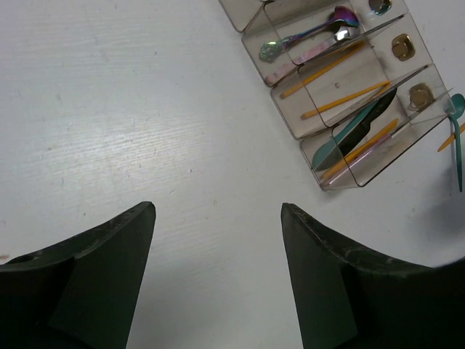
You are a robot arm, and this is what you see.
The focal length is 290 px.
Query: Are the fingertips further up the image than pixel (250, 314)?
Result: Yes.
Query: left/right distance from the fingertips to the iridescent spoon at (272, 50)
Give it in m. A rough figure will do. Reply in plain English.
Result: Compared with the fingertips, the iridescent spoon at (272, 50) sits off to the side by 0.06 m to the right.
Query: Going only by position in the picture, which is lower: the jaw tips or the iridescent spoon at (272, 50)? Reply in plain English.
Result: In the picture, the jaw tips appear lower than the iridescent spoon at (272, 50).
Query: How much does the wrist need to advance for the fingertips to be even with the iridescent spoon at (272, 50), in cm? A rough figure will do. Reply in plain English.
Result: Projected onto the approach axis, the distance from the fingertips to the iridescent spoon at (272, 50) comes to 24 cm.
